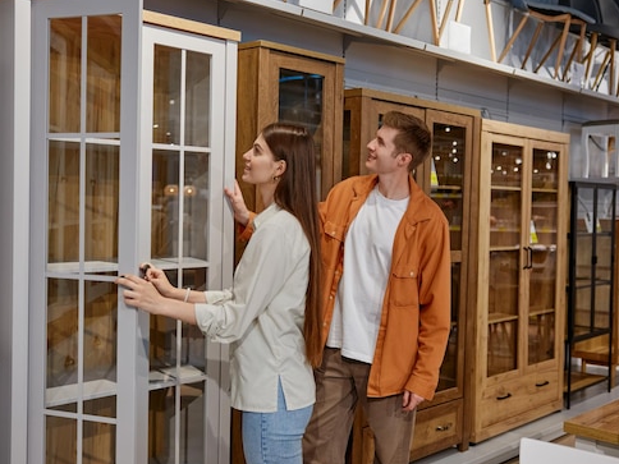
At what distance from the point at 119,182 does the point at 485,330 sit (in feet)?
9.93

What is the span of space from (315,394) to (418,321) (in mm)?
510

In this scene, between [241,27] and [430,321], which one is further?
[241,27]

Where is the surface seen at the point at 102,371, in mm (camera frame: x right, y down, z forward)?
(-702, 474, 2673)

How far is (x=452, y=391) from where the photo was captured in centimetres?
462

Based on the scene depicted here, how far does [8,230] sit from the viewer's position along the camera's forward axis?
8.63ft

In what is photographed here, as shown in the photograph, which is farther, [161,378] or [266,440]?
[161,378]

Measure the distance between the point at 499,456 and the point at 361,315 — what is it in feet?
7.29

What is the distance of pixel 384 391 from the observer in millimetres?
2913

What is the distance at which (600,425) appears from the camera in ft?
8.90

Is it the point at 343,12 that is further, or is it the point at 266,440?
the point at 343,12

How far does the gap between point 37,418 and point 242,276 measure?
90cm

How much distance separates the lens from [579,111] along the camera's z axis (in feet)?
23.4

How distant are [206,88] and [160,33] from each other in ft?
0.93

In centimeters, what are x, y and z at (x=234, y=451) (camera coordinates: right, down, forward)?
(-32, 93, 331)

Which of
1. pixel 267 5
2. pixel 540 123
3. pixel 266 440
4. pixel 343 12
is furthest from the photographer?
pixel 540 123

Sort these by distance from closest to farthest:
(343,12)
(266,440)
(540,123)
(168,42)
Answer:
(266,440)
(168,42)
(343,12)
(540,123)

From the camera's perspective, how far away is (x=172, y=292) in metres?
2.63

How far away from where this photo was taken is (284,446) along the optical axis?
8.19 ft

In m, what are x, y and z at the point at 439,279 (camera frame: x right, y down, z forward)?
(0.50, 0.18, 2.99)

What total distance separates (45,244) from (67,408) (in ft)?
1.87

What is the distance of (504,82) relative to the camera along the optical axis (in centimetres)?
598

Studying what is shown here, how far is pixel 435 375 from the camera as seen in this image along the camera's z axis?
2.93 meters
